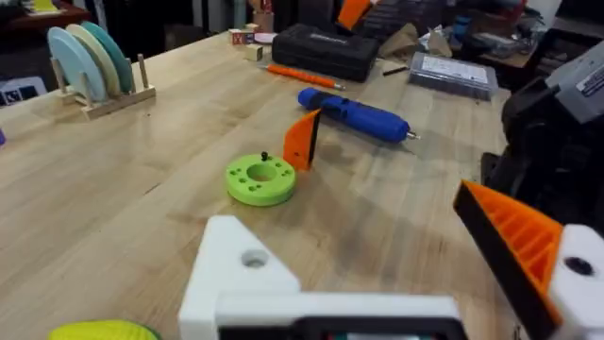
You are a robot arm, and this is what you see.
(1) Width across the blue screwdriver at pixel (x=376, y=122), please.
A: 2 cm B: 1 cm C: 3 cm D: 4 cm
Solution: D
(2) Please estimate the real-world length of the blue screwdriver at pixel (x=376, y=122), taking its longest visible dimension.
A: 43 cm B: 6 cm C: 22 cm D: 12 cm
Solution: C
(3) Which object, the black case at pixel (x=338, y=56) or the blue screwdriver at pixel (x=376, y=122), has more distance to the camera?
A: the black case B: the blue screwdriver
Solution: A
